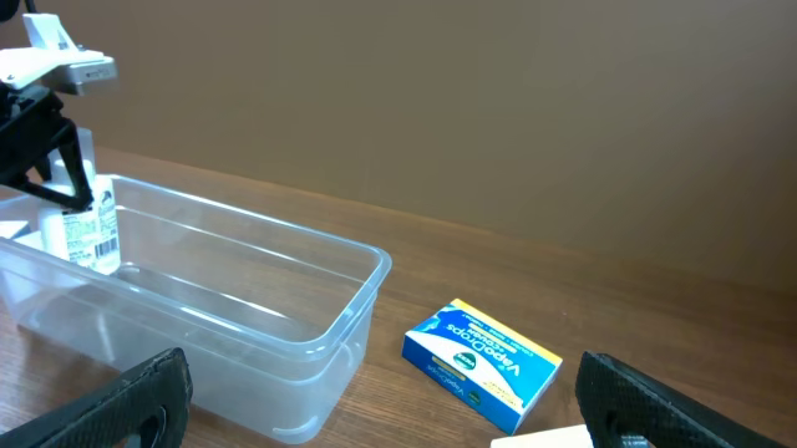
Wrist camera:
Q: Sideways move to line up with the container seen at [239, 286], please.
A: Looks like 154 millimeters to the left.
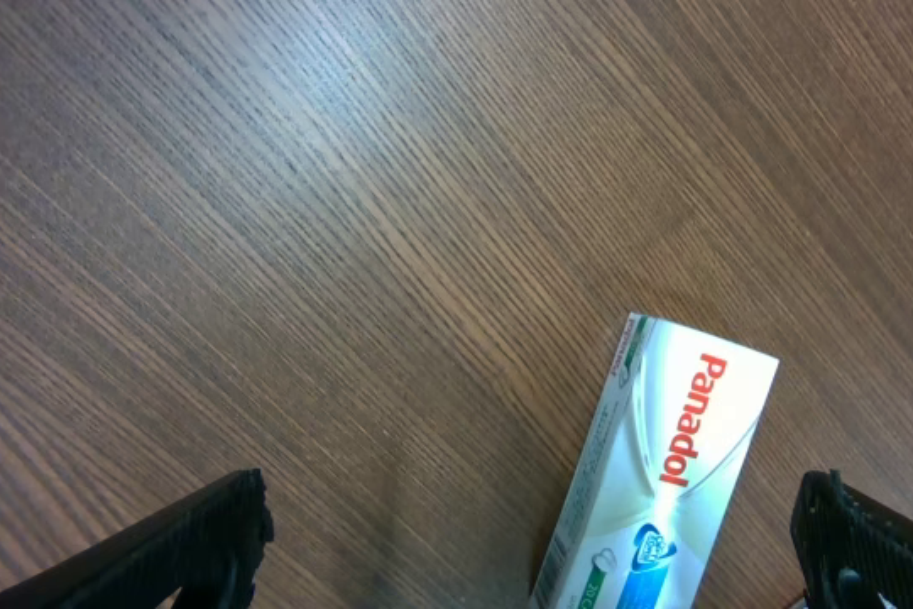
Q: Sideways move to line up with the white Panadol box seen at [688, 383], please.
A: Looks like 54 millimeters to the right.
